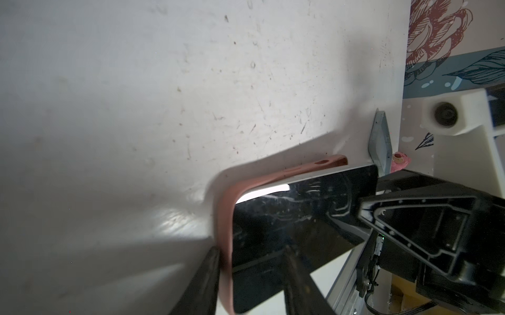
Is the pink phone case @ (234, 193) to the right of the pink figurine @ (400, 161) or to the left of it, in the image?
left
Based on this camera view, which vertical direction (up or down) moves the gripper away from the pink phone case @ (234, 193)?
down
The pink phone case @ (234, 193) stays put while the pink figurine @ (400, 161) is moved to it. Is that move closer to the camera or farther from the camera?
closer
